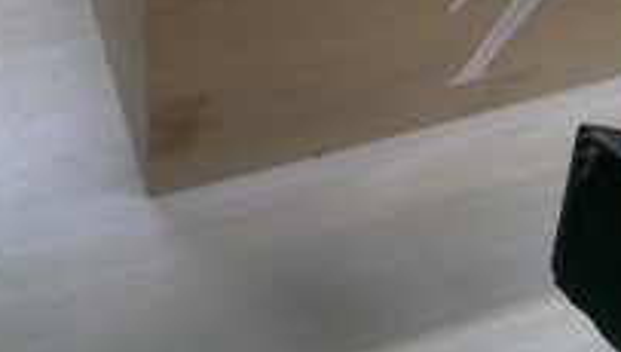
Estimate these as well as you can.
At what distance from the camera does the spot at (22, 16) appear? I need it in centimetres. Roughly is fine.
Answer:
14 cm
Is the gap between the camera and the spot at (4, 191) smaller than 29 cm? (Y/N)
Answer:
Y
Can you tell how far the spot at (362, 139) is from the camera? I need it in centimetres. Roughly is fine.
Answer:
15 cm
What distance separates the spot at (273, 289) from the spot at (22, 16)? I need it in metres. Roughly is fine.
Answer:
0.08 m
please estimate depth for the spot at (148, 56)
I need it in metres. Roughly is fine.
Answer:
0.09 m
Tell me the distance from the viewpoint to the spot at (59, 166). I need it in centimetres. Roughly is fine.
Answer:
13 cm
